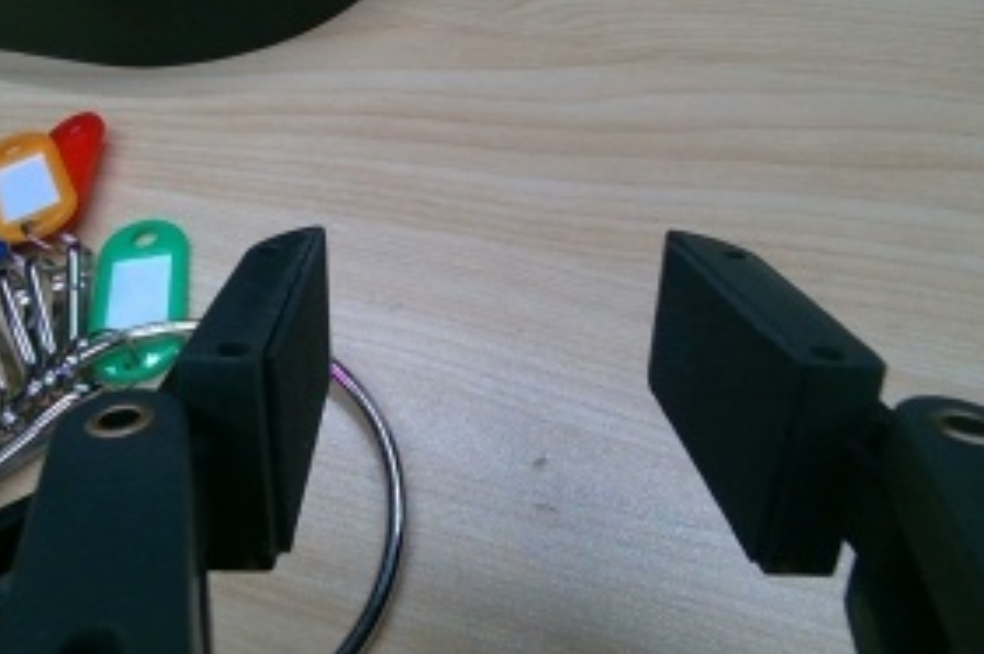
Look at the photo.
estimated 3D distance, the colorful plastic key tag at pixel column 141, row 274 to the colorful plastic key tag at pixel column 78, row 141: 0.051 meters
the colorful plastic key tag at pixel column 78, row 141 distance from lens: 0.206 meters
